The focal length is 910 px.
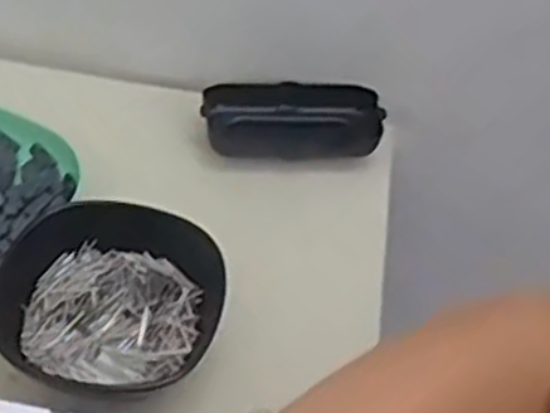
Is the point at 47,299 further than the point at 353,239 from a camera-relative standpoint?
No

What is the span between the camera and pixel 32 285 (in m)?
0.450

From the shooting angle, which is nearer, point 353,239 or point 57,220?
point 57,220

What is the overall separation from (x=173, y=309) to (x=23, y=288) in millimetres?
75

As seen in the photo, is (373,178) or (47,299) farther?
(373,178)

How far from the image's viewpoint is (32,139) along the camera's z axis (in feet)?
1.741

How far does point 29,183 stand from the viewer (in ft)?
1.701

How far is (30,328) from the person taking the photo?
1.443 ft

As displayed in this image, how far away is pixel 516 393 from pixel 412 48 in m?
0.180

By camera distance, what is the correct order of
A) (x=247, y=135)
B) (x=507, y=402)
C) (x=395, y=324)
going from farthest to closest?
(x=247, y=135)
(x=395, y=324)
(x=507, y=402)

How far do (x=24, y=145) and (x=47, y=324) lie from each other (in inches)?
5.24

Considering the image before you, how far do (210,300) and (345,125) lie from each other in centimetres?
17.3

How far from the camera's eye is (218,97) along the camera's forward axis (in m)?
0.576

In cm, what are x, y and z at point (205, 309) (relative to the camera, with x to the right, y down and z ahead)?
(-3.5, 5.2, 45.9)

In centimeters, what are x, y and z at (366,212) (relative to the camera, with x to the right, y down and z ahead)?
(5.3, 0.3, 53.9)

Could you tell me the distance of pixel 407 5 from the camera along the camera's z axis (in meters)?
0.436

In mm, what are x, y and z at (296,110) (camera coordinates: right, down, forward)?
(13, -61, 580)

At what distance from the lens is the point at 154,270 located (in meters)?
0.473

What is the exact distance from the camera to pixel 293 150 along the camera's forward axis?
0.570m

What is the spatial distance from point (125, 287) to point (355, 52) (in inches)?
7.23

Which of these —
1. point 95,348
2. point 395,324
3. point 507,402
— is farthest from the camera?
point 395,324

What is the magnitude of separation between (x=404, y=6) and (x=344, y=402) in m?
0.188

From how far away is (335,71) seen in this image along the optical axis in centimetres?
55.5
